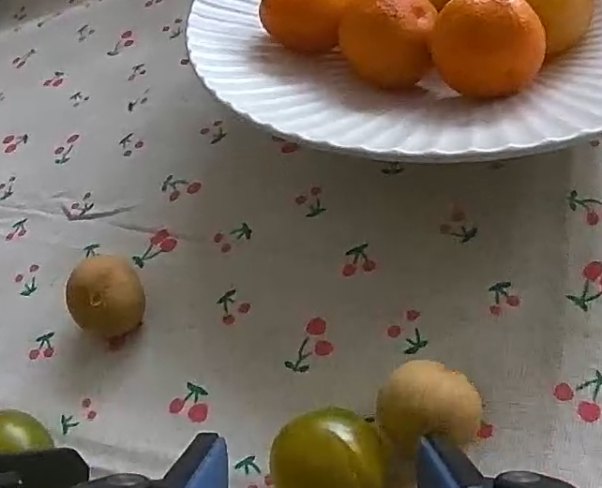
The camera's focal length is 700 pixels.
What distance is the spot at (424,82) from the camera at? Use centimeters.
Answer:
About 24.7 cm
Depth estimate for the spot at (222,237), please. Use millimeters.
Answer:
About 249 mm
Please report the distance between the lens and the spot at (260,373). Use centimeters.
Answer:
About 21.0 cm
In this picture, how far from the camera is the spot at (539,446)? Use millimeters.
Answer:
About 170 mm
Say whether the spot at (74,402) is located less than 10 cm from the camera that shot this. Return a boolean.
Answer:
False
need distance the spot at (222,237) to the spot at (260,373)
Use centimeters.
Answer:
About 5.9 cm
